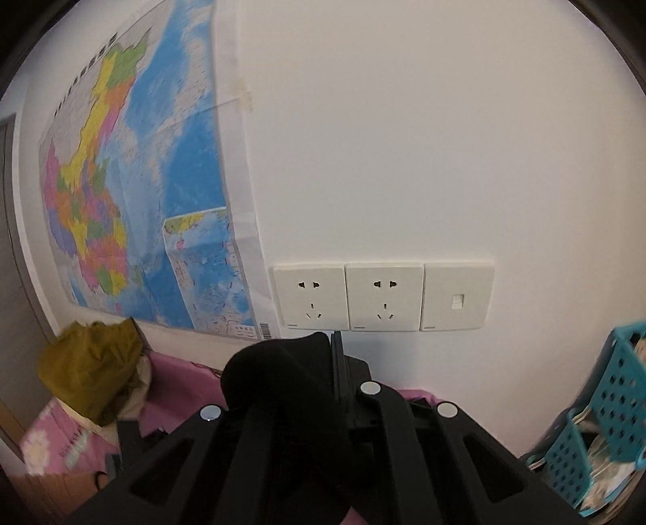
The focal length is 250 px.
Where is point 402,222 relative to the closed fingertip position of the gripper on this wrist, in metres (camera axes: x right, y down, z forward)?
(0.072, -0.086, 0.091)

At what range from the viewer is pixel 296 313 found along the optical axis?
286mm

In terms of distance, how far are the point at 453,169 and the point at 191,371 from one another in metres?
0.539

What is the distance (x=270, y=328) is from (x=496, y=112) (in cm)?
35.4

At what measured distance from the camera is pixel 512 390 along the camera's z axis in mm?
278

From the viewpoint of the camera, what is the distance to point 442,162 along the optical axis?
183mm

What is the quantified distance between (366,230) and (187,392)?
1.587ft

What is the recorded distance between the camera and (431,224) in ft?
0.702

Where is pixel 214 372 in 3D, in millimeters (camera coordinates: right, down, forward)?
(-207, 183, 410)

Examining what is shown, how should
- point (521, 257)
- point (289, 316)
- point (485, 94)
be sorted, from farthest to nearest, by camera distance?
point (289, 316) → point (521, 257) → point (485, 94)

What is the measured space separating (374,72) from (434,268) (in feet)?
0.642

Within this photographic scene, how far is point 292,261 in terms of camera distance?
0.263 meters

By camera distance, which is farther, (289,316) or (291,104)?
(289,316)

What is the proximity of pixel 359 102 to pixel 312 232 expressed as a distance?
135 millimetres

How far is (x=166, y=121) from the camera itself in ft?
0.740

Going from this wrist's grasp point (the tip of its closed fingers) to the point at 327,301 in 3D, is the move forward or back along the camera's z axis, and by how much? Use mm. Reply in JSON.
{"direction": "forward", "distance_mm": 139}

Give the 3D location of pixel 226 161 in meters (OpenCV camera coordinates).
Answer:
(-0.103, -0.121, 0.230)

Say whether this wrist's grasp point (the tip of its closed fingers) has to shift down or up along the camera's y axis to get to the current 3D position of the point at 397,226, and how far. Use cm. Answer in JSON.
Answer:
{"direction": "up", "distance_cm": 8.2}

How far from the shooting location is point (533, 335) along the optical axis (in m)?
0.232

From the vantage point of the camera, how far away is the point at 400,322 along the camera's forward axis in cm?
26.2

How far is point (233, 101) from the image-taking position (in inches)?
7.76

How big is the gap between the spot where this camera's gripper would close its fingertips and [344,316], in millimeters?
145

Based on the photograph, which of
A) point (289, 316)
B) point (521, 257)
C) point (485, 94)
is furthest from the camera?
point (289, 316)

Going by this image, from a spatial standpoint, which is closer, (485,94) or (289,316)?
(485,94)

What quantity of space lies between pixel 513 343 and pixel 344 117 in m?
0.329

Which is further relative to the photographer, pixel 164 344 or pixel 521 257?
pixel 164 344

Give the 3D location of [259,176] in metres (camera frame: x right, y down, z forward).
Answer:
(-0.065, -0.099, 0.230)
